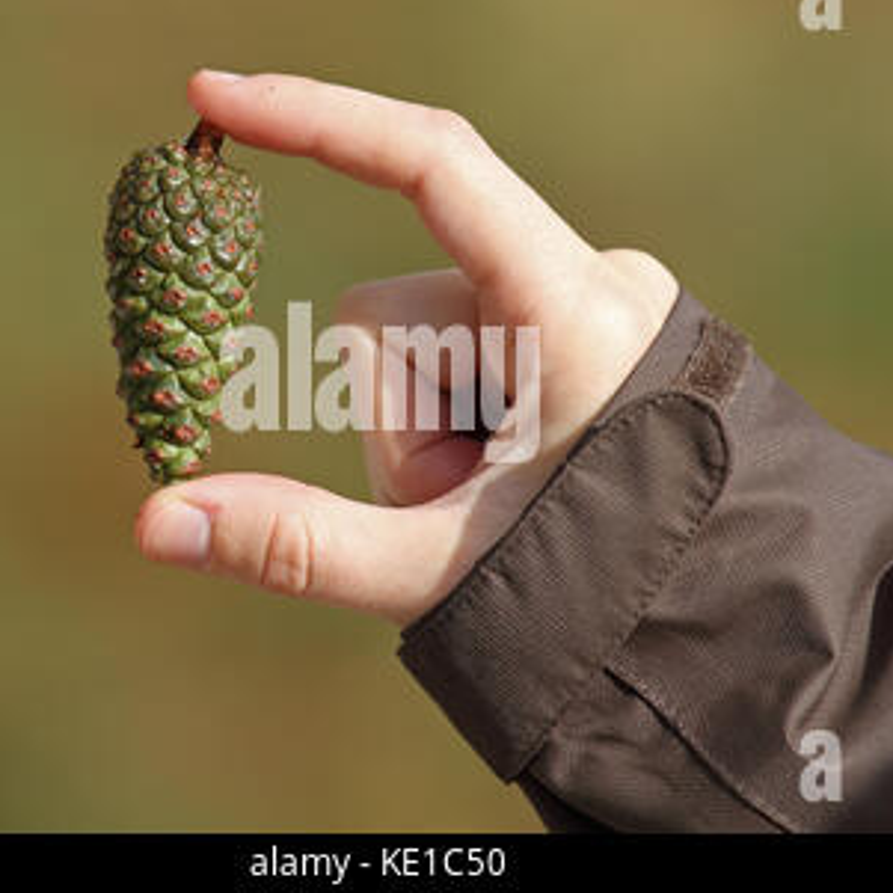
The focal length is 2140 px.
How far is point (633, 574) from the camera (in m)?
0.35
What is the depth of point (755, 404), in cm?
36.0
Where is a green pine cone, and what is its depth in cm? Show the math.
Position in the image: (179, 292)
Edge pixels: (167, 482), (200, 123)
Span in the image = sqrt((200 - 167)^2 + (482 - 123)^2) = 361 px
Real span ≈ 6.3 cm
Distance = focal length * real span / span in the image = 2140 * 6.3 / 361 = 37.3 cm
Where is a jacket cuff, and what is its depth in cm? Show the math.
Position in the image: (582, 547)
Edge pixels: (464, 737), (731, 333)
Span in the image = sqrt((731 - 464)^2 + (737 - 333)^2) = 484 px
Real span ≈ 7.8 cm
Distance = focal length * real span / span in the image = 2140 * 7.8 / 484 = 34.5 cm
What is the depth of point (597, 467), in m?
0.35
